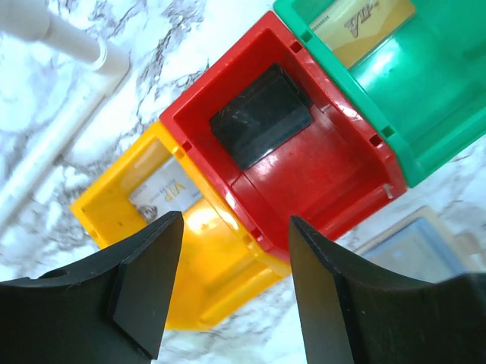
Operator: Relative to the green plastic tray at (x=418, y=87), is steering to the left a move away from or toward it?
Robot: Away from.
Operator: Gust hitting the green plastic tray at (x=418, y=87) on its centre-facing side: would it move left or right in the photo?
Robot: Right.
